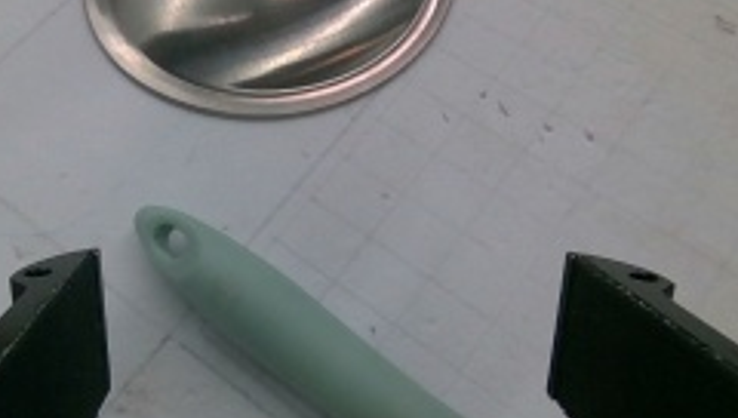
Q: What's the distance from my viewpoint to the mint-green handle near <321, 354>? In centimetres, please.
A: 18.3
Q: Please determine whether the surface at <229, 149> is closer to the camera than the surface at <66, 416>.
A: No
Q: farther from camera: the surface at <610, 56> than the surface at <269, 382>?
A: Yes
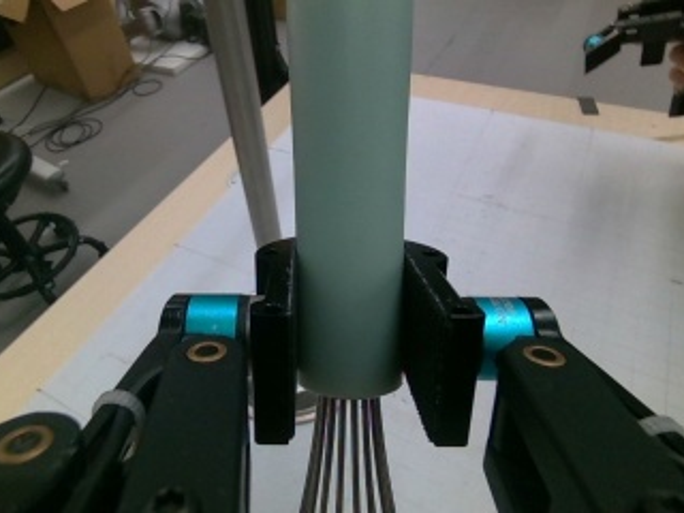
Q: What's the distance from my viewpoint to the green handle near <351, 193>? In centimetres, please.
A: 8.5
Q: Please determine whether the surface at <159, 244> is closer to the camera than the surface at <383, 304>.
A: No
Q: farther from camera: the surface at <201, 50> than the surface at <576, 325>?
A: Yes
